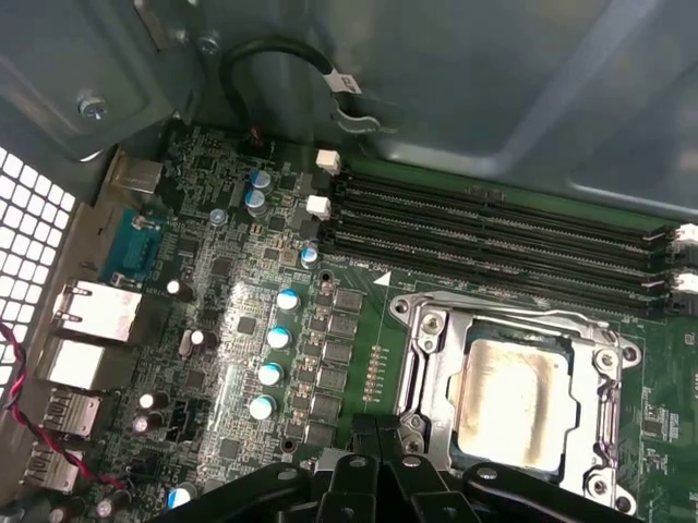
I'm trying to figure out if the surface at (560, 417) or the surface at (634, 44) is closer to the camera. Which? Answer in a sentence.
The surface at (634, 44) is closer to the camera.

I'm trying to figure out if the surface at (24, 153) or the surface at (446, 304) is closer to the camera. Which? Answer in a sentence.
The surface at (24, 153) is closer to the camera.

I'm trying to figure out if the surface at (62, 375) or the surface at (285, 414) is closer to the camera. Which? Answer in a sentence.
The surface at (62, 375) is closer to the camera.

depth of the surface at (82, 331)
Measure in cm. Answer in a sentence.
The camera is 14.1 cm from the surface at (82, 331).

